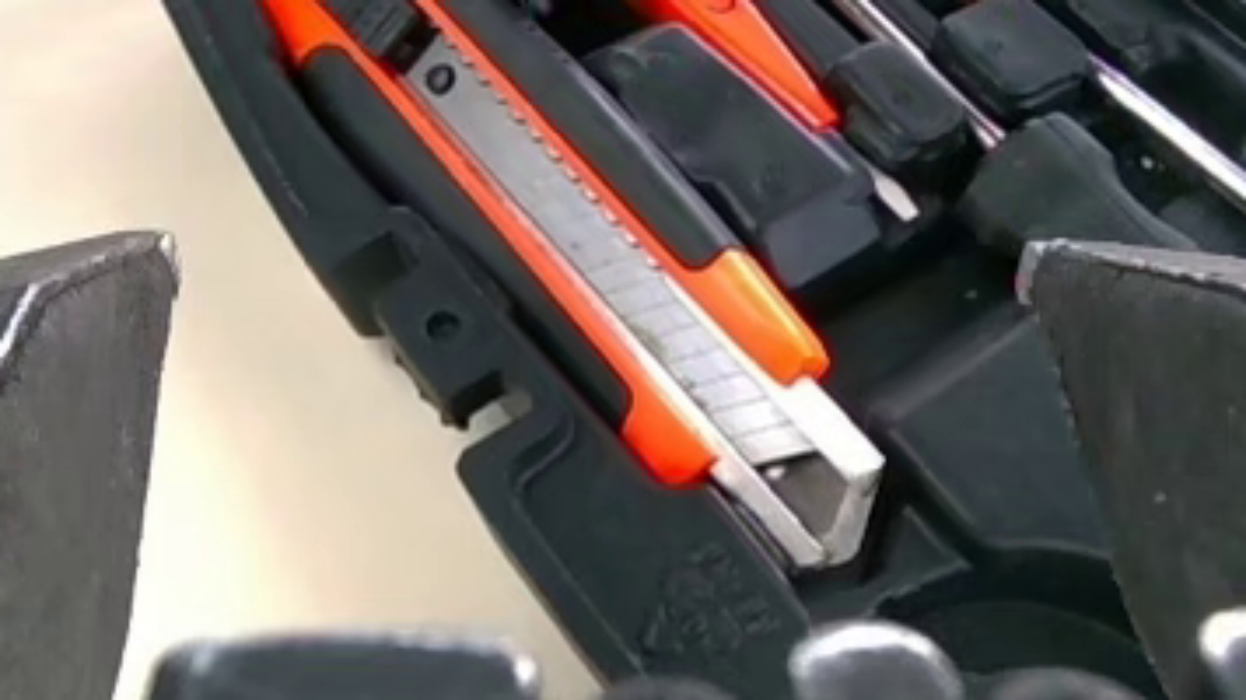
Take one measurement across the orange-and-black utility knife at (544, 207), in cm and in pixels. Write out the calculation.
Physical size ≈ 2.8 cm
Endpoints: (481, 260), (638, 131)
Size in pixels = √((638 − 481)² + (260 − 131)²) = 203 px
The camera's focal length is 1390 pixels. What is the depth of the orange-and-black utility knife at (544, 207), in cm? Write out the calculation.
Distance = focal length × physical size / size in pixels = 1390 × 2.8 / 203 = 19.2 cm
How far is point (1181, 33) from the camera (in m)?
0.20
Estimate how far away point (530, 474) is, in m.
0.17
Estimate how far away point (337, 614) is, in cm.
18.8
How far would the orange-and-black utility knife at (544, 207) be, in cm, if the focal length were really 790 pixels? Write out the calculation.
Distance = focal length × physical size / size in pixels = 790 × 2.8 / 203 = 10.9 cm
